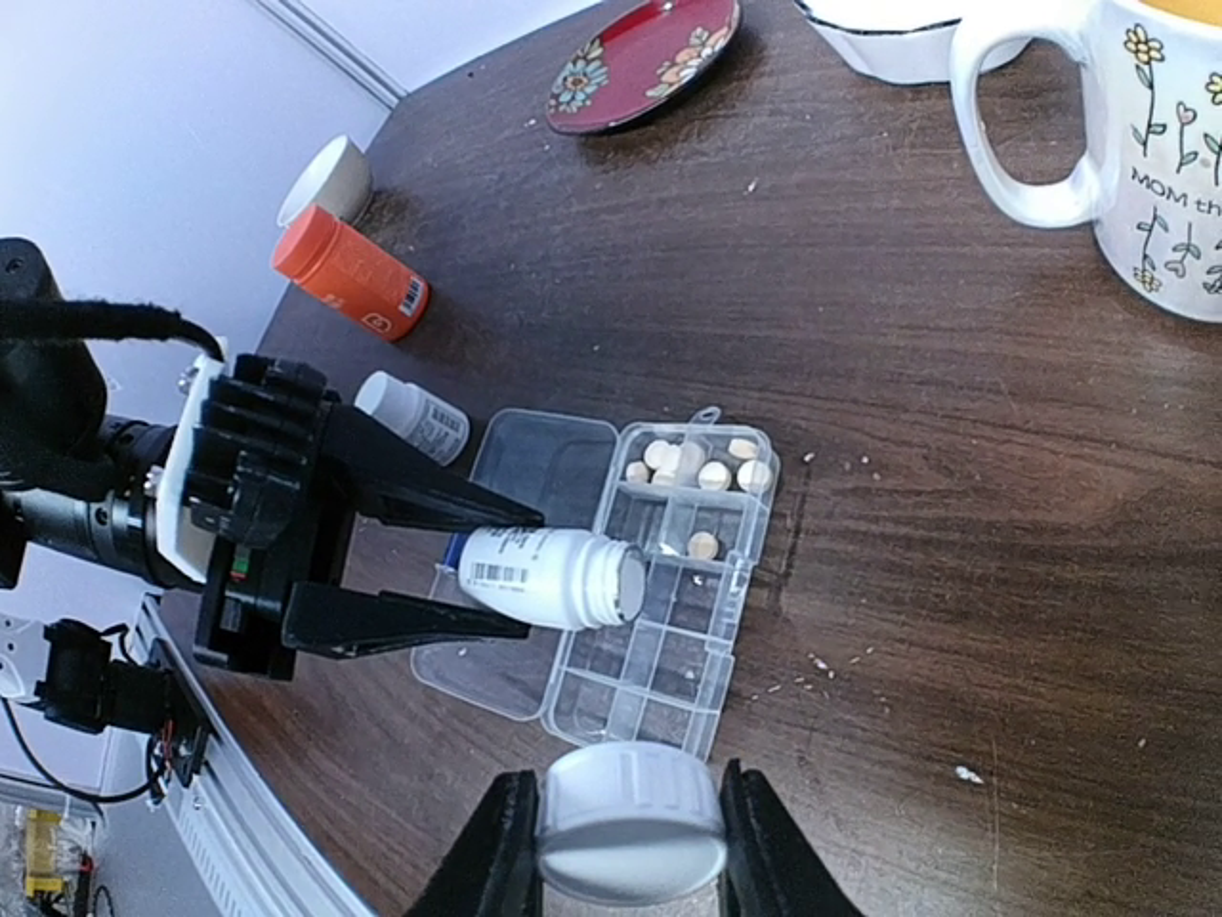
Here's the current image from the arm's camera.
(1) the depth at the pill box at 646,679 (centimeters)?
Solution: 23.0 cm
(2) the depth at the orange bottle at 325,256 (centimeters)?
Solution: 37.4 cm
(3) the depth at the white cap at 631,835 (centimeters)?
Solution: 7.6 cm
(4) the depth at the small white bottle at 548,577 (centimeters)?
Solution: 19.0 cm
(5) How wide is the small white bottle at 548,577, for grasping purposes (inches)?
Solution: 1.2 in
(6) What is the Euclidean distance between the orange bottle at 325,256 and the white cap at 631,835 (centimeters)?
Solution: 39.5 cm
